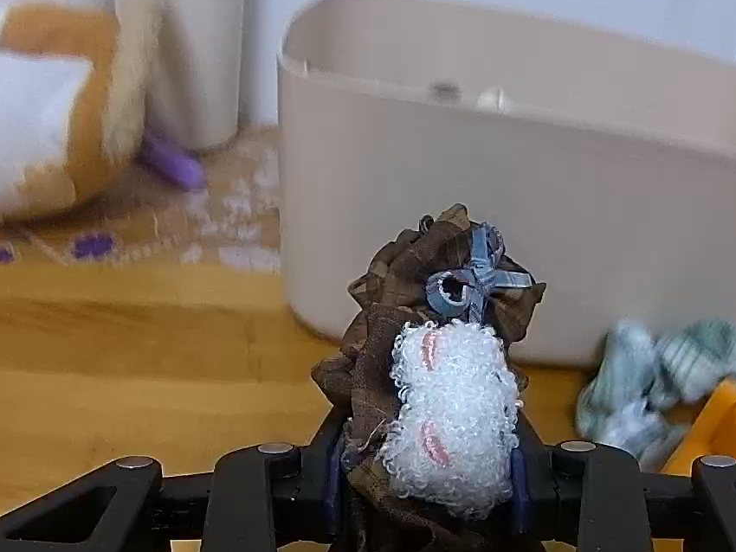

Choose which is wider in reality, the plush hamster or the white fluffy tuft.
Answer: the plush hamster
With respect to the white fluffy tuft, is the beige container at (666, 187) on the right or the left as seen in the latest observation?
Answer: right
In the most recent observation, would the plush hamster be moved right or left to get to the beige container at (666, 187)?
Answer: right
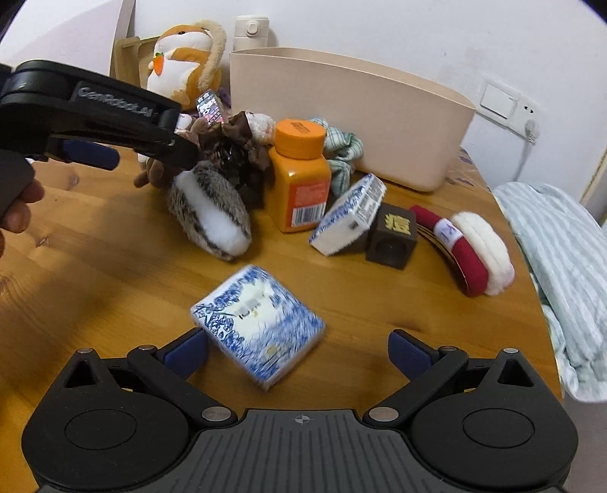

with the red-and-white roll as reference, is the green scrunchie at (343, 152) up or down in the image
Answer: up
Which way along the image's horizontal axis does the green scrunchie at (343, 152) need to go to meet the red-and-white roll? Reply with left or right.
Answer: right
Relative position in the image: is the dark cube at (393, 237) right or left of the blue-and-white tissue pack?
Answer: right
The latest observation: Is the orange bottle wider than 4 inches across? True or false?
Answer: false
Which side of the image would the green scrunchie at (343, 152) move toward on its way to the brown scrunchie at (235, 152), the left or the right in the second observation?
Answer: left
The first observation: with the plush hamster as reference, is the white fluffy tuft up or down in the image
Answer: down
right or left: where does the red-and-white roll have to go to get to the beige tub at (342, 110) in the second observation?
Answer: left
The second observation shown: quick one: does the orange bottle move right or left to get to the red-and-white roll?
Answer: right
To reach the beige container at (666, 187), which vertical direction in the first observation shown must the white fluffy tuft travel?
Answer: up
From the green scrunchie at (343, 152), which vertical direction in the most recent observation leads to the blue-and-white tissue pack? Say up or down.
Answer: down
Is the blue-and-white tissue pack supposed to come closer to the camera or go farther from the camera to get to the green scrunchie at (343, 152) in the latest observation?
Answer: farther
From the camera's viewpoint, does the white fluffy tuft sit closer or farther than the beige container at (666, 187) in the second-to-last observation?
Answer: closer
